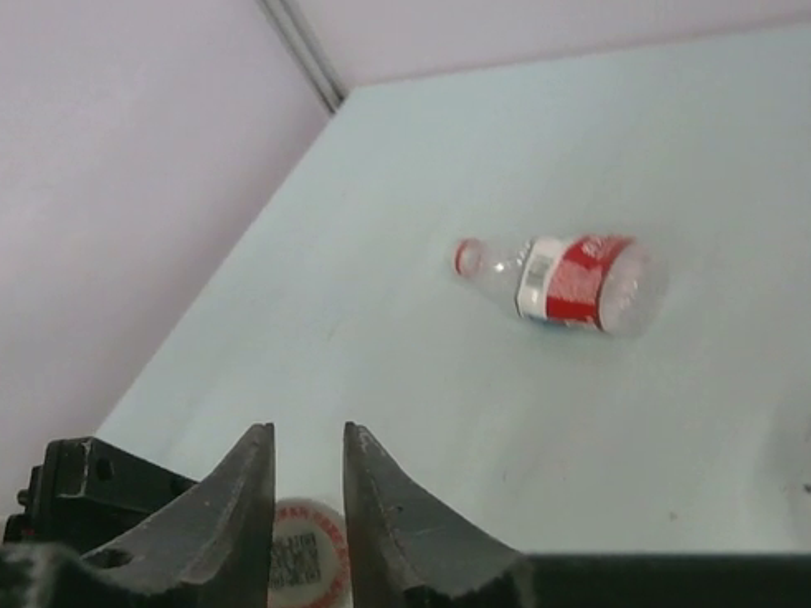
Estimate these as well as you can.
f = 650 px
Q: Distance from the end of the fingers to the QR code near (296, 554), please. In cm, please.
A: 2.6 cm
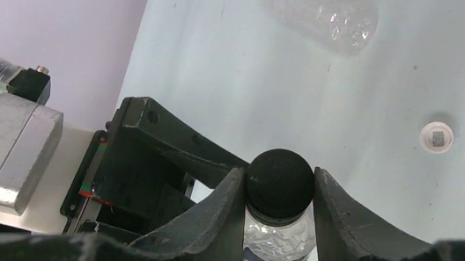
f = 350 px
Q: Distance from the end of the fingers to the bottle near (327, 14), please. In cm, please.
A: 34.6 cm
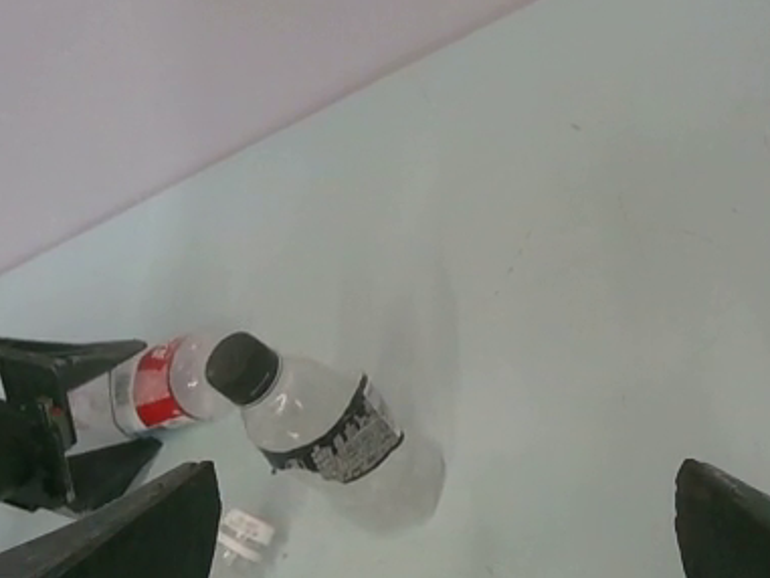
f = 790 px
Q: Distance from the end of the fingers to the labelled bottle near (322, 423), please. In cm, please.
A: 22.9 cm
